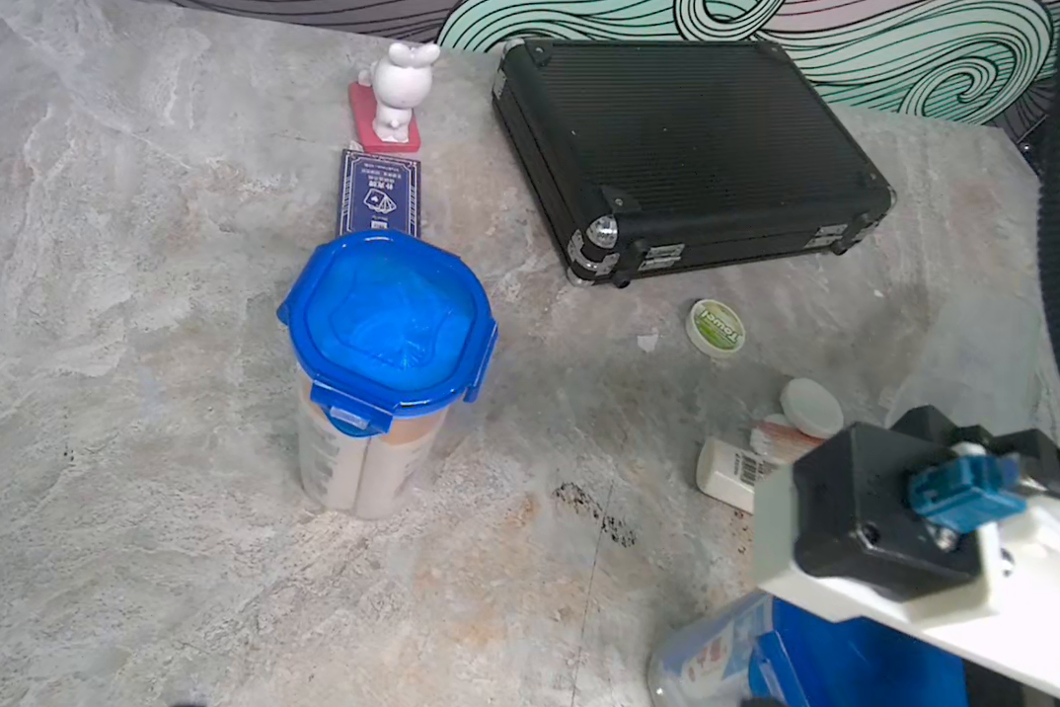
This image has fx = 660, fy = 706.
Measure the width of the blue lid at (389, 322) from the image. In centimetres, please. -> 8.4 centimetres or so.
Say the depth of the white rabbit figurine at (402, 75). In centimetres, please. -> It's about 48.9 centimetres away.
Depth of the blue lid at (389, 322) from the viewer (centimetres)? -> Roughly 27.5 centimetres from the viewpoint.
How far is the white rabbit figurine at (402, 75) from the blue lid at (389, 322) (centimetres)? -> Approximately 27.8 centimetres.
